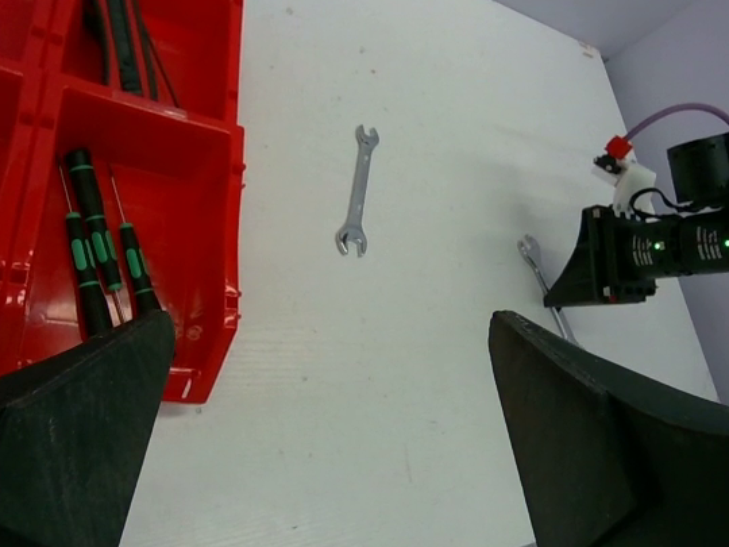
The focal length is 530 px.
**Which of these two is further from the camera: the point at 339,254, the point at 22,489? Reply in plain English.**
My answer is the point at 339,254.

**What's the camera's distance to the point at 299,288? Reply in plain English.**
The camera is 43.3cm from the point at 299,288.

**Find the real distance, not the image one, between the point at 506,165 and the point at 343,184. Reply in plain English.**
They're about 25.5cm apart.

